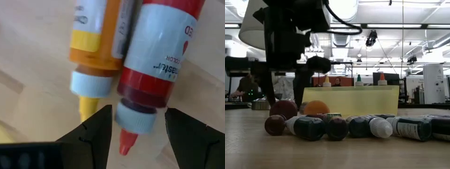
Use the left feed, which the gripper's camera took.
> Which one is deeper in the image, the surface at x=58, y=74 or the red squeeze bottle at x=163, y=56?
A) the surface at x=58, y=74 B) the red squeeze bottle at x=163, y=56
A)
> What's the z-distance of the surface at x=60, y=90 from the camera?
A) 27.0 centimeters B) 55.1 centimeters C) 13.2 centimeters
C)
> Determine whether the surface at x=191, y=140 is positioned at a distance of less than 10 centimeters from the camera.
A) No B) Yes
B)
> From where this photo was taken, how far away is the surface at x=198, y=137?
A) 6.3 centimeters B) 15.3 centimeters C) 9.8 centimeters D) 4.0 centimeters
A)
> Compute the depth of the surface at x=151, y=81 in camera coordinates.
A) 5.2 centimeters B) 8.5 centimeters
B)
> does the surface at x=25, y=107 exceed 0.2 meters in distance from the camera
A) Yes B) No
B)
